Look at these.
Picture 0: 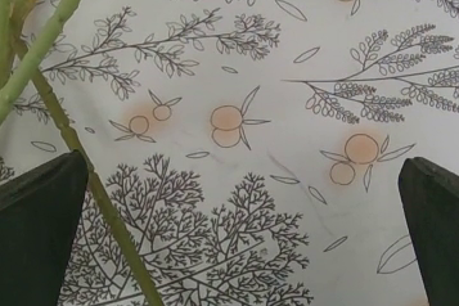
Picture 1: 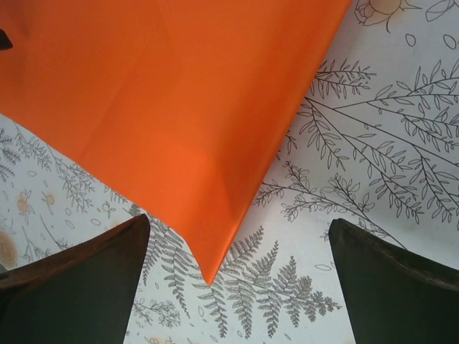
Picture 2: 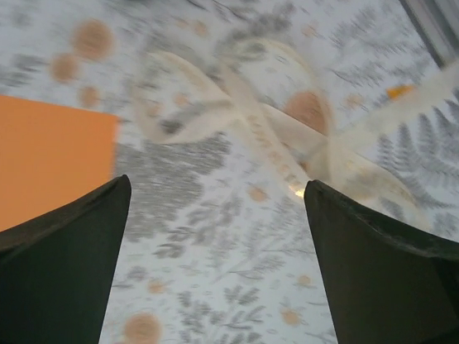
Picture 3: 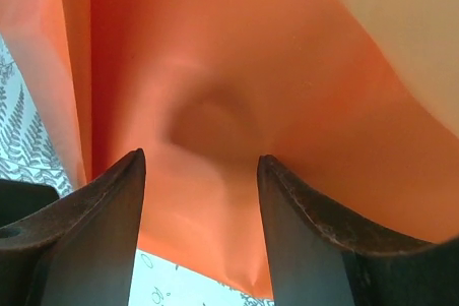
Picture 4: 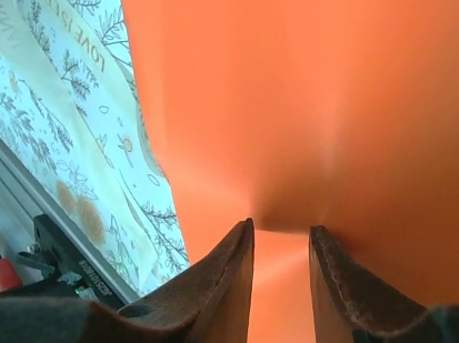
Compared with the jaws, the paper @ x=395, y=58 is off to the right.
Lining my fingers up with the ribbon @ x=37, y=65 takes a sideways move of 181 millimetres to the left.
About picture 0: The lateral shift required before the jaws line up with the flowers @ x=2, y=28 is 80 millimetres to the left.
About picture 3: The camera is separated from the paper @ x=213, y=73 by 146 millimetres.
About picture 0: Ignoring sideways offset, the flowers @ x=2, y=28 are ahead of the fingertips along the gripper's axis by 45 millimetres.
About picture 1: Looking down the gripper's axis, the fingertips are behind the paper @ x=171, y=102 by 84 millimetres.
